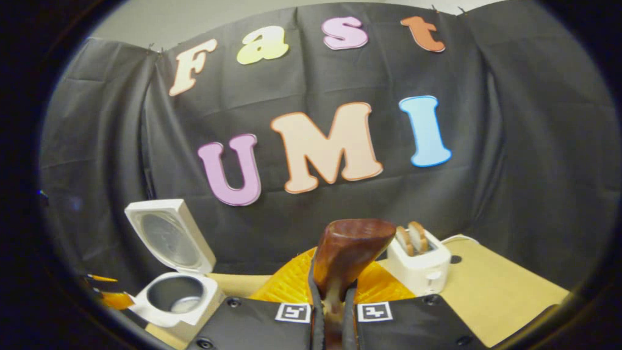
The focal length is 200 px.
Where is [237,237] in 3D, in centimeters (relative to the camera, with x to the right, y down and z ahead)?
(-29.9, 28.3, 70.8)

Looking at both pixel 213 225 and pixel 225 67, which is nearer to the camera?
pixel 225 67

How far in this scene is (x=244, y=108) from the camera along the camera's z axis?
25.17 inches

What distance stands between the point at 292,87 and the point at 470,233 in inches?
38.11

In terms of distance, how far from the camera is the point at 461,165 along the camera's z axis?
0.57 m

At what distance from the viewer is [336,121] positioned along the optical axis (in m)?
0.64

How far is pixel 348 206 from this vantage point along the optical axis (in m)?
0.66

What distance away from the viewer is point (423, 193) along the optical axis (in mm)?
611

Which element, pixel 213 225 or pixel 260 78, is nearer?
pixel 260 78

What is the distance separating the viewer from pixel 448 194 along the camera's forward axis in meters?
0.58

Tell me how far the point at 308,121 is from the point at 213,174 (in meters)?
0.42

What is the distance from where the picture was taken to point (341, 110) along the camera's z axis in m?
0.64

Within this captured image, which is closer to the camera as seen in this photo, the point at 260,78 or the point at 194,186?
the point at 260,78

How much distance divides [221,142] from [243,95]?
213mm

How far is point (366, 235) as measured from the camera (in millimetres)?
67

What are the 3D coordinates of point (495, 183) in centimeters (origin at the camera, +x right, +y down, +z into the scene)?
(77.4, 4.9, 54.7)

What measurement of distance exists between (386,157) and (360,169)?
10.7 cm

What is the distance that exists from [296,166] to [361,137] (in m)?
0.25

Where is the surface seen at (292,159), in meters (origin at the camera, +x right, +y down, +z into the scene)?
(-0.063, -0.059, 0.651)

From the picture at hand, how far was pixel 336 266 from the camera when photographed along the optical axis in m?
0.07

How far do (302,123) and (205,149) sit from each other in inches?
15.34
